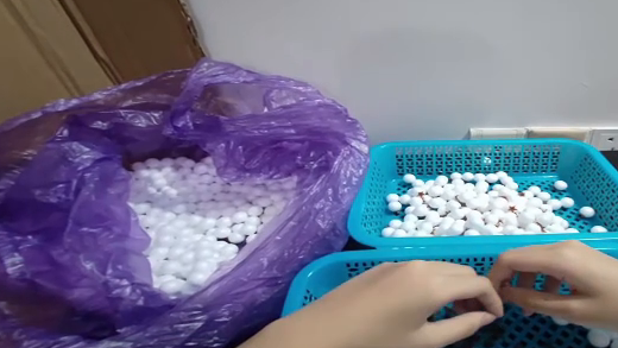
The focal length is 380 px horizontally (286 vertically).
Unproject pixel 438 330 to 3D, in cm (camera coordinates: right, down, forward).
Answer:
(7.7, 12.5, 23.0)

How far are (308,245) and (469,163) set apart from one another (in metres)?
0.260

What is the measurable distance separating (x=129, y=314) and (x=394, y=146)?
12.33 inches

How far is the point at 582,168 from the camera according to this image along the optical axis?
0.391 meters

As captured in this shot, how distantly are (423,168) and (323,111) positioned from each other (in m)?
0.174

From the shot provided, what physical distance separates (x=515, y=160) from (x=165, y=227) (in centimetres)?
39.9

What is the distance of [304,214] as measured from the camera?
319 mm

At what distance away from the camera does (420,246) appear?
338 millimetres

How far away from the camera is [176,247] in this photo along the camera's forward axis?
1.418 feet

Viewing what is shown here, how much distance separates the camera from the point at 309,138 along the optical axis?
377 mm

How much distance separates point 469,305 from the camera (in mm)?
265

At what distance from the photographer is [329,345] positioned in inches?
8.93

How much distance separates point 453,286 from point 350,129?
0.666 ft

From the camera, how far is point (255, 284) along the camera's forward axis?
308 mm

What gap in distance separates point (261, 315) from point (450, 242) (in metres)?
0.160

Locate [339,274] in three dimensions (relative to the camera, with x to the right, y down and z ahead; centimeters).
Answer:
(2.6, 10.5, 32.0)

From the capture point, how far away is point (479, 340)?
287 millimetres

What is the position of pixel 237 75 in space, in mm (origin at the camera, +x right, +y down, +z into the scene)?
(-69, -134, 415)
